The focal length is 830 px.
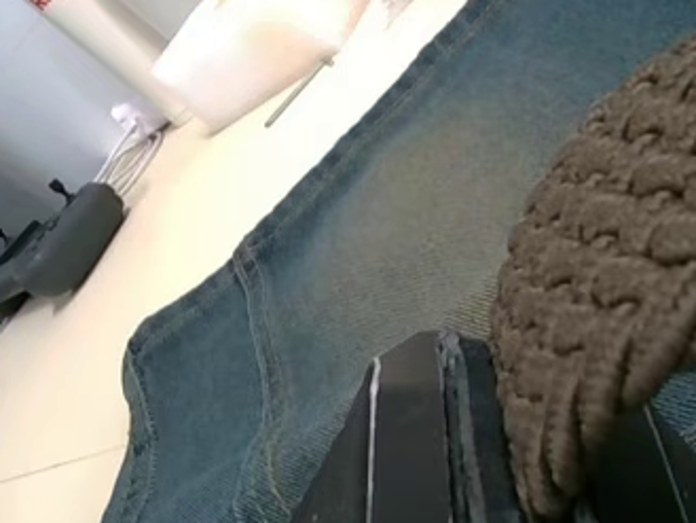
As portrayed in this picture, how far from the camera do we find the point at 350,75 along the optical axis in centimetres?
47.3

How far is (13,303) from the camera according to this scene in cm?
80.3

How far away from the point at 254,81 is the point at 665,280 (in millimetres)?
531

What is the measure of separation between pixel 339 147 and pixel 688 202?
324mm

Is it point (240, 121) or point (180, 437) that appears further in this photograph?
point (240, 121)

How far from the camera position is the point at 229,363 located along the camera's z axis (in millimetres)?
328

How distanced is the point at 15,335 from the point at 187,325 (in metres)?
0.424

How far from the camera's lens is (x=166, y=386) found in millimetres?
357

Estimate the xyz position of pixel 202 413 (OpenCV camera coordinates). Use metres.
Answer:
(-0.055, 0.058, 0.318)

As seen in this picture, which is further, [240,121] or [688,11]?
[240,121]

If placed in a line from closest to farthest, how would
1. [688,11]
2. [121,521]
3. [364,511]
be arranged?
[364,511] < [688,11] < [121,521]

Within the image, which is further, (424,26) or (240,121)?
(240,121)

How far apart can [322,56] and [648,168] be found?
0.480 metres

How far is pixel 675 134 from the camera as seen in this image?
0.065m

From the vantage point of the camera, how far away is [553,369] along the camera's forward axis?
0.062 meters

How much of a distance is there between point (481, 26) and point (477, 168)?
10.0cm

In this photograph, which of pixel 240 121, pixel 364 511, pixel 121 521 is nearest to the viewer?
pixel 364 511

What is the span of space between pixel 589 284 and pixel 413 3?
43.0 cm

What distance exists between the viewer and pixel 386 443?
0.067 m

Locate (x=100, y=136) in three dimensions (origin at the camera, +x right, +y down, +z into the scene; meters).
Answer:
(-0.257, -0.129, 0.905)

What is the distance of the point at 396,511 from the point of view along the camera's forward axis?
0.061 meters

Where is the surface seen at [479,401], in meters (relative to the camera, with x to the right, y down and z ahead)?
(0.011, 0.012, 0.071)

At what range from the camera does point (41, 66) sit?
0.854m
